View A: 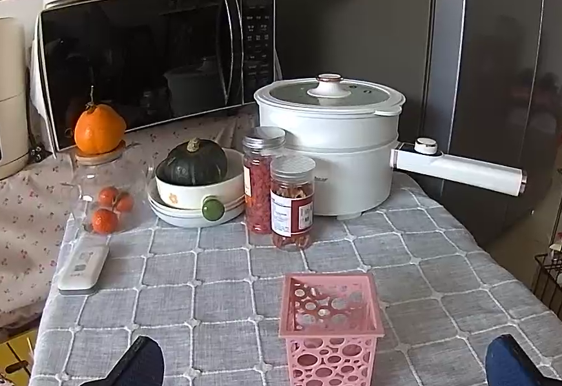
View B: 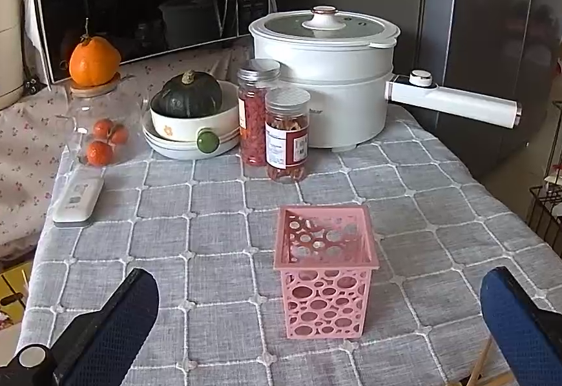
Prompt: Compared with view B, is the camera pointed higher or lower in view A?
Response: higher

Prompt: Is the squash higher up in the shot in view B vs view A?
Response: yes

